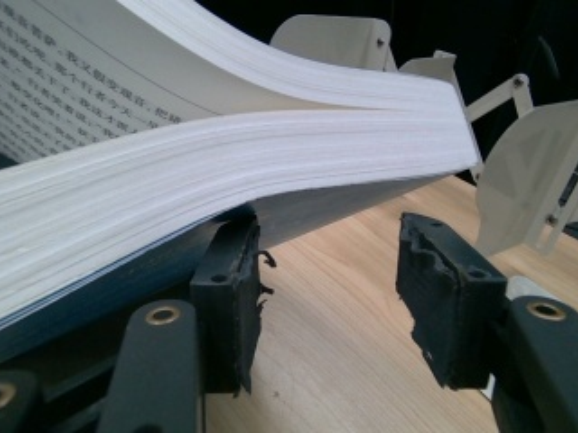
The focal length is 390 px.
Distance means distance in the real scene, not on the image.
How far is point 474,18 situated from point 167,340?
1671 mm

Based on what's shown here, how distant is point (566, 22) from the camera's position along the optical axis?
136.0cm

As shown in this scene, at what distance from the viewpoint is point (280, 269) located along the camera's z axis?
1.076ft

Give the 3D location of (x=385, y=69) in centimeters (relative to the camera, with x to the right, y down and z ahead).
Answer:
(10.6, -16.1, 42.7)

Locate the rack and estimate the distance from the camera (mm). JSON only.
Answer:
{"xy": [551, 170], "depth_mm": 300}

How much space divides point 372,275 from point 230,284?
0.276 m

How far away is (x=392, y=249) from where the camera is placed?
0.363 m

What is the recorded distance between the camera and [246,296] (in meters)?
0.079

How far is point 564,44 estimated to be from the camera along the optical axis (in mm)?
1409

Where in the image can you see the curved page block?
(185,170)

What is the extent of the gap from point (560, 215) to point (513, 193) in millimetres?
60

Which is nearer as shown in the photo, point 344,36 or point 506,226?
point 506,226

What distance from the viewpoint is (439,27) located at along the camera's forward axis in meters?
1.490

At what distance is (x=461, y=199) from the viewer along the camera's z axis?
45.3 centimetres

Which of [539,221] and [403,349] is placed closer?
[403,349]

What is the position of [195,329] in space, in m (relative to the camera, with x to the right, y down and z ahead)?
(-0.016, 0.019, 0.066)

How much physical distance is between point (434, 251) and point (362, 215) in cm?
32.4

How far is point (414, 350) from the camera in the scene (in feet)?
0.887

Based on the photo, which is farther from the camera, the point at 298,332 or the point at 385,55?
the point at 385,55
